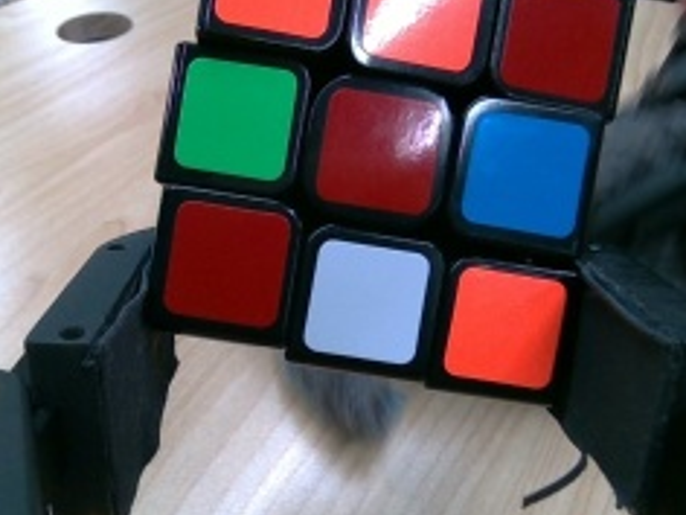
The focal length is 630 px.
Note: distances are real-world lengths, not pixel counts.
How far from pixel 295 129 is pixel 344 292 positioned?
2.2 centimetres

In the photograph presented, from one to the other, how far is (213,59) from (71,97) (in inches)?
11.54

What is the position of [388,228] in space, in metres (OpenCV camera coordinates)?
(0.006, -0.004, 0.082)

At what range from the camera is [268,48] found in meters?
0.080

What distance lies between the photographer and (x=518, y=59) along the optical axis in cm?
8.3

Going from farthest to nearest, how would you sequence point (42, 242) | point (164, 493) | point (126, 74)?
point (126, 74) > point (42, 242) > point (164, 493)

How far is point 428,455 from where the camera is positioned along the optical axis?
0.618 feet

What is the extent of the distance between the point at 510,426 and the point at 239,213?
14.7 centimetres

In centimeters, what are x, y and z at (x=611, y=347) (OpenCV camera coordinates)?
(3.1, 1.1, 7.7)

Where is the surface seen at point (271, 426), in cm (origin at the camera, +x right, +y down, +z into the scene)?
(-2.2, 5.2, 19.2)

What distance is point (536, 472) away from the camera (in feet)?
0.612

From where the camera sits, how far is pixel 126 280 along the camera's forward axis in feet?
0.276

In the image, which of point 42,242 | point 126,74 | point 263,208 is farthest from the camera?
point 126,74

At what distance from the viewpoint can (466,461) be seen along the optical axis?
0.188 metres

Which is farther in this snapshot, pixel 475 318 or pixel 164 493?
pixel 164 493

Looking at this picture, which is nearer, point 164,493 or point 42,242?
point 164,493

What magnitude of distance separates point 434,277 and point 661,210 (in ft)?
0.407

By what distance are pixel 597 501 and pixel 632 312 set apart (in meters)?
0.128

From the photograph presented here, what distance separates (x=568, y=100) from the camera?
0.085 m

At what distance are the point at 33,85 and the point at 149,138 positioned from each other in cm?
9.5

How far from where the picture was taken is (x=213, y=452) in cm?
18.4

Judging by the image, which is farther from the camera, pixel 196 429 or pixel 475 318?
pixel 196 429

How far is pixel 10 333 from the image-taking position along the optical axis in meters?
0.212
